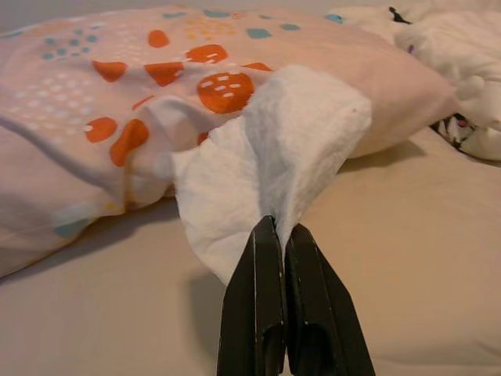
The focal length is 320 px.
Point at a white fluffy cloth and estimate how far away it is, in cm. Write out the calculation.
Pixel: (264, 164)
Edges: (187, 234), (360, 93)
Apparent span = √((360 − 187)² + (234 − 93)²) = 223 px
Real span ≈ 8.7 cm
Depth = focal length × real span ÷ apparent span = 320 × 8.7 ÷ 223 = 12.5 cm
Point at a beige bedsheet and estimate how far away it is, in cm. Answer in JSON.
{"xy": [124, 303], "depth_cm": 26.2}
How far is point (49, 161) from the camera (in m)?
0.248
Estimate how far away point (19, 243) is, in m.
0.256
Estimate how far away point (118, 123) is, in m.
0.258
